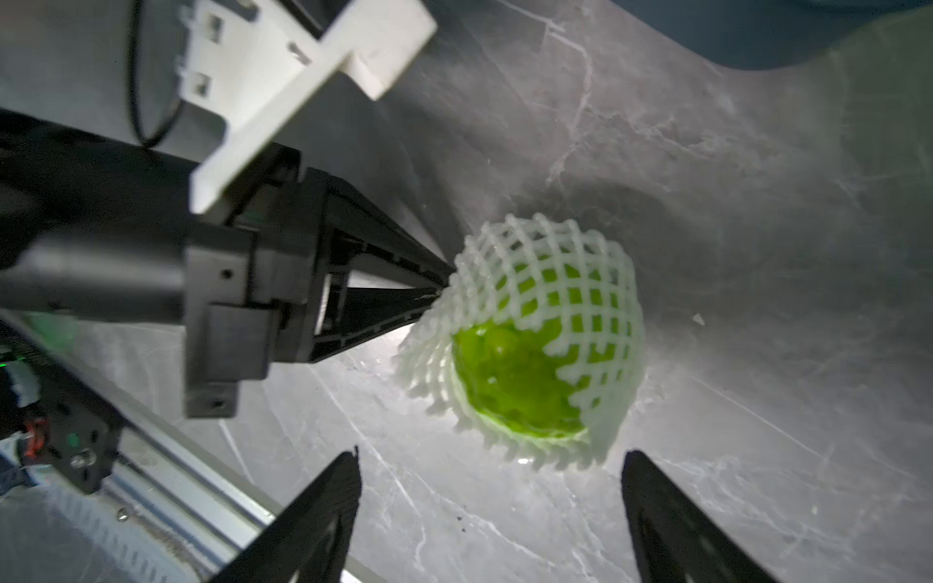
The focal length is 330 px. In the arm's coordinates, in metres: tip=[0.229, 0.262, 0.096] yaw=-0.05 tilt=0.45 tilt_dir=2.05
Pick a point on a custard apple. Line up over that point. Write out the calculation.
Custard apple: pixel (509, 377)
Where the gripper would land: (521, 368)
Error right in the image ≈ 0.004 m
Error up in the image ≈ 0.019 m (as if seen from straight overhead; perspective puts the point's pixel below the landing spot)
Image right, in the arm's axes = (cos(yaw), sin(yaw)) = (cos(-0.05), sin(-0.05)) = (0.999, -0.050)
Image up, in the arm's axes = (-sin(yaw), cos(yaw)) = (0.050, 0.999)
Move = error right × image right + error up × image up = 0.004 × (0.999, -0.050) + 0.019 × (0.050, 0.999) = (0.005, 0.019) m
New position = tip + move = (0.229, 0.262) + (0.005, 0.019) = (0.234, 0.281) m
Distance to move = √(0.005² + 0.019²) = 0.01965 m
Lined up before moving (within 0.02 m)? 0.01965 < 0.02, so yes
